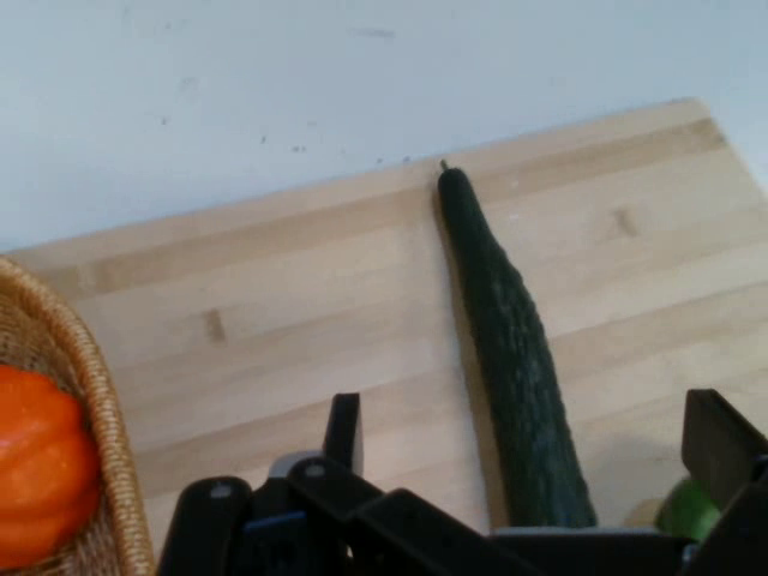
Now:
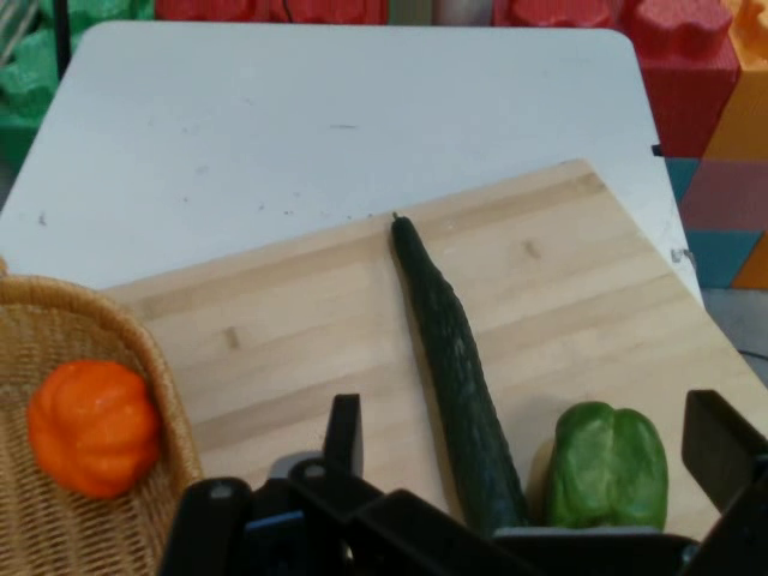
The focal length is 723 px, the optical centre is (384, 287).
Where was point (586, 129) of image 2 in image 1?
[695, 57]
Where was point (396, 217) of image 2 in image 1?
[445, 168]
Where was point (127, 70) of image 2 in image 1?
out of view
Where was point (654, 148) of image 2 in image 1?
out of view
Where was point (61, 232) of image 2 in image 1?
out of view
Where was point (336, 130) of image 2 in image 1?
[366, 39]
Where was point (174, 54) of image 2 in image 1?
out of view
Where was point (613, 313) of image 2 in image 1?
[736, 321]
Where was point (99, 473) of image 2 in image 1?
[7, 543]
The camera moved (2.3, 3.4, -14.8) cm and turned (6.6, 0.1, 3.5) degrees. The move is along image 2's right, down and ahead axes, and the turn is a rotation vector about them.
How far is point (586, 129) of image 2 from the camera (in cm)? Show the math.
Match in image 1: (695, 57)
Lens distortion: small
With the camera's turn undone = (695, 57) rotated by (-6.6, -0.1, -3.5) degrees = (672, 128)
Shift in x = 672 - 586 = 86 px
Pixels from centre = 672 - 384 = 288 px
Depth = (focal length · move right - pixels from centre · move ahead) / shift = (723 · 2.3 - 288 · (-14.8)) / 86 = (1662.9 - (-4262.4)) / 86 = 5925.3 / 86 = 68.9 cm
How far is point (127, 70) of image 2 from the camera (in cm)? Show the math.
Match in image 1: out of view, so can't triangulate
Depth by eye ≈ 77.0 cm
